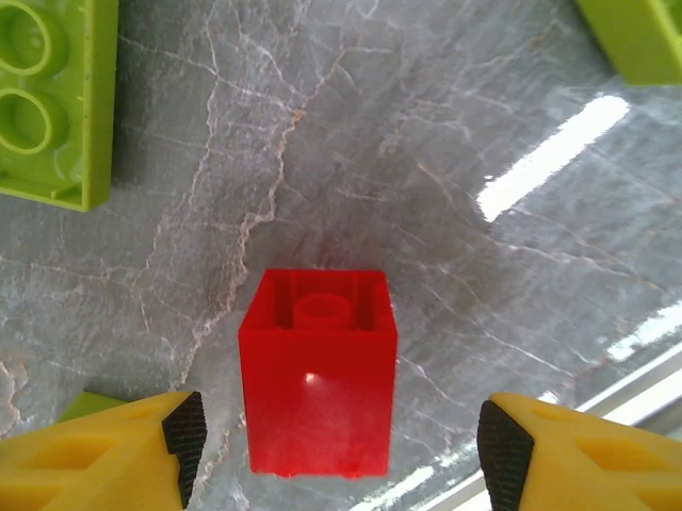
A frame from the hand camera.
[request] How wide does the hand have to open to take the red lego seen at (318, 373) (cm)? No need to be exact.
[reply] 3 cm
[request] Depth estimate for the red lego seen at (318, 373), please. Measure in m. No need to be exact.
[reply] 0.08 m
